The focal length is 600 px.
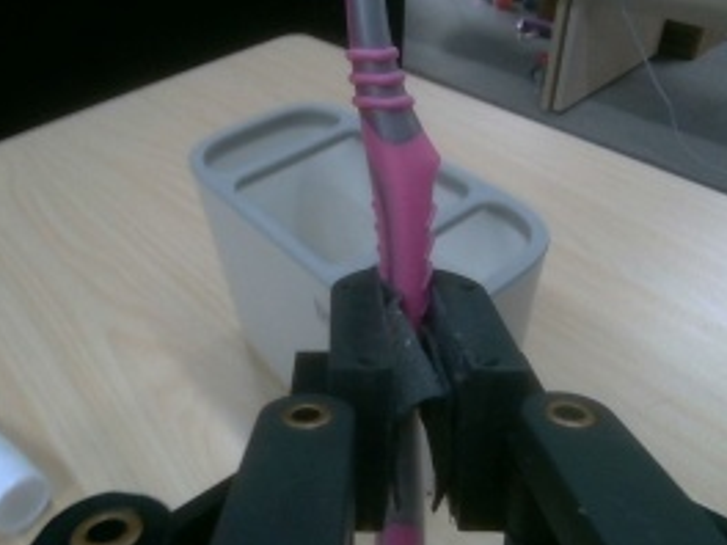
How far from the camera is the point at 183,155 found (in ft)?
1.564

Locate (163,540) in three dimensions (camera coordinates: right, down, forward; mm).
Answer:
(-19, 25, 55)

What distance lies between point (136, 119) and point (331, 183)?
322 millimetres

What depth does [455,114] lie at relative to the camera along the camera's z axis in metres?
0.507

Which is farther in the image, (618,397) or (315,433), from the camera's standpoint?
(618,397)

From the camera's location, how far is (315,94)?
545 mm

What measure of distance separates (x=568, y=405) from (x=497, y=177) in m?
0.377

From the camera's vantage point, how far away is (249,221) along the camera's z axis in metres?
0.219

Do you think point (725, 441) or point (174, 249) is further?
point (174, 249)

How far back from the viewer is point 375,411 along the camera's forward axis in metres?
0.075

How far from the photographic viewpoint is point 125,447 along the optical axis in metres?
0.279

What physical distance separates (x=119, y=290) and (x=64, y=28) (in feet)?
2.397

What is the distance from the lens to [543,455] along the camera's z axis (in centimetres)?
6.4

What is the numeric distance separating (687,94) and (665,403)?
1.801 meters

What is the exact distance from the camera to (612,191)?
415mm

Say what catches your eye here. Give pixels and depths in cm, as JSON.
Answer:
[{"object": "pink plastic toothbrush", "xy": [397, 210], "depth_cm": 8.7}]

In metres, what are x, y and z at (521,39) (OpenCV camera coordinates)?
(0.559, -0.824, 2.138)

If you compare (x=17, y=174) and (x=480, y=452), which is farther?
(x=17, y=174)
